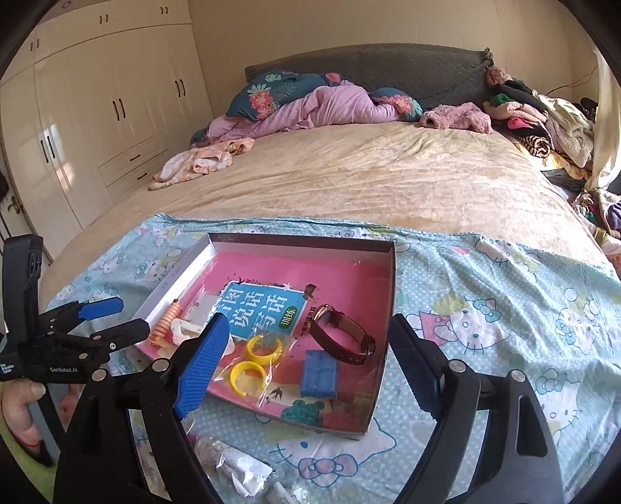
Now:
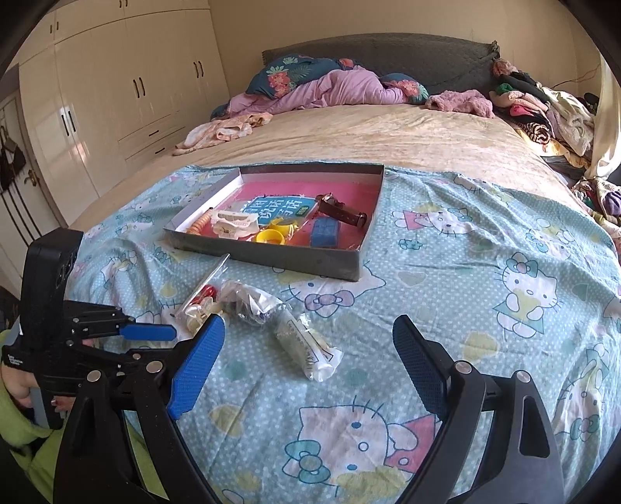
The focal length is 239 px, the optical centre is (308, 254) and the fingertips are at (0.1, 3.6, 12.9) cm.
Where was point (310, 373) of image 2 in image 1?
out of view
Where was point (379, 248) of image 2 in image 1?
[389, 386]
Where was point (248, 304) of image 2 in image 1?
[232, 482]
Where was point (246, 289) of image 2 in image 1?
[227, 463]
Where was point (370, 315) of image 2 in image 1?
[375, 484]
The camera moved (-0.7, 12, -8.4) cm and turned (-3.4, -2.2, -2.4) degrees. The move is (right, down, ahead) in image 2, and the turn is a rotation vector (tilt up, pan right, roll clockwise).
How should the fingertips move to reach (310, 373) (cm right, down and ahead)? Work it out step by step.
Same point in image 1: out of view, so can't triangulate
Depth ≈ 16.9 cm
Right of the camera ≈ 0.1 cm
Down from the camera ≈ 9.3 cm
From the fingertips = (right, down, depth) − fingertips = (0.1, 9.3, 16.9) − (0.1, 3.6, 12.9) = (0.0, 5.7, 4.0) cm
Between the fingers? no
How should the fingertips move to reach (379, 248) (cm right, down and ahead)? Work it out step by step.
Same point in image 1: (389, 386)
Lens distortion: too large to triangulate
Depth ≈ 27.3 cm
Right of the camera ≈ 8.3 cm
Down from the camera ≈ -0.7 cm
From the fingertips = (right, down, depth) − fingertips = (8.3, -0.7, 27.3) − (0.1, 3.6, 12.9) = (8.2, -4.3, 14.4) cm
Between the fingers? no
